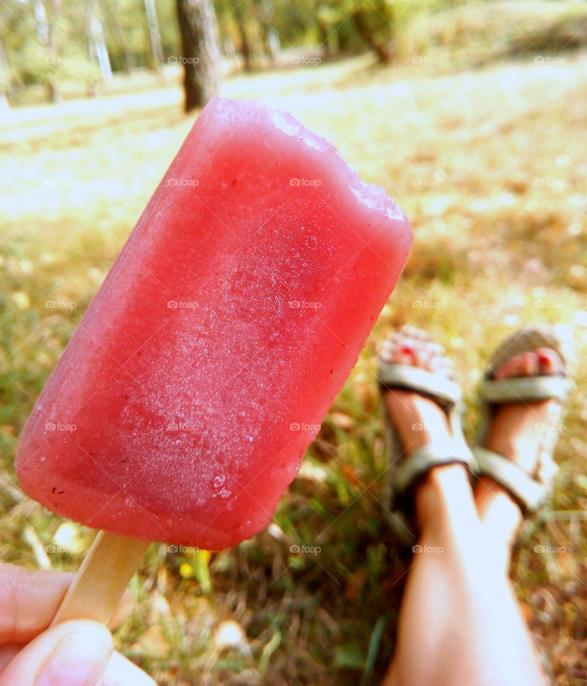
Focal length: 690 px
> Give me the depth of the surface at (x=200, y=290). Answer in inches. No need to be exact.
18 inches.
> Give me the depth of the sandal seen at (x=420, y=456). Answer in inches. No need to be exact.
27 inches.
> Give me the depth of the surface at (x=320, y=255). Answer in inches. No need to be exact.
19 inches.
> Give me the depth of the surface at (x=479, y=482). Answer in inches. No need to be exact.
29 inches.
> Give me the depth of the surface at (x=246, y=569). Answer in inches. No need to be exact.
25 inches.
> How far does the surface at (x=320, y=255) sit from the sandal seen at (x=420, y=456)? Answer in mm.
305 millimeters.
